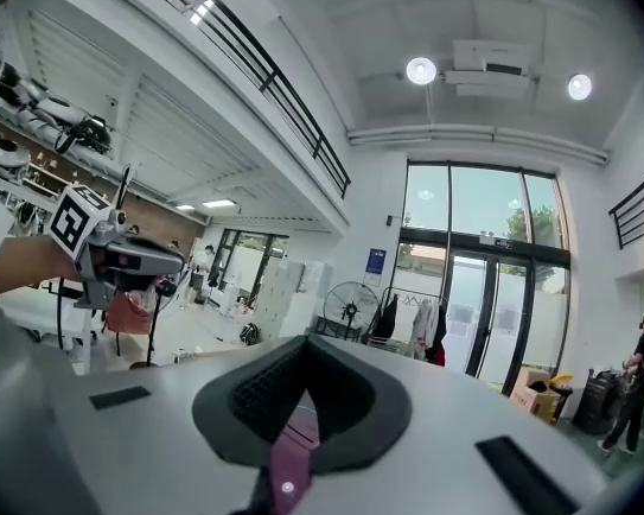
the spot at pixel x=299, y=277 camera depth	3.4 m
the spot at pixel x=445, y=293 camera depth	2.8 m
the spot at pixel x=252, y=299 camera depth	4.6 m
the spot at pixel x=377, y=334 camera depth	2.7 m
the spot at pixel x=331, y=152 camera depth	3.1 m
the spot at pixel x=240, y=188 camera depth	3.1 m
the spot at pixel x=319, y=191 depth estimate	2.6 m
